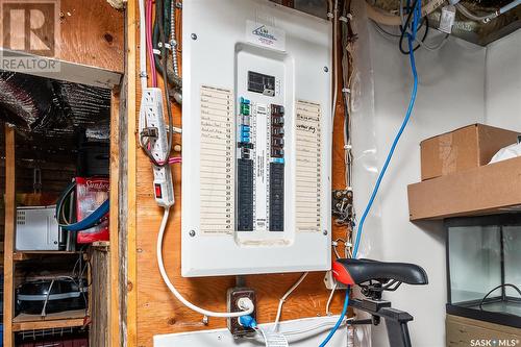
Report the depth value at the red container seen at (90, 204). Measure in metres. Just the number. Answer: 1.85
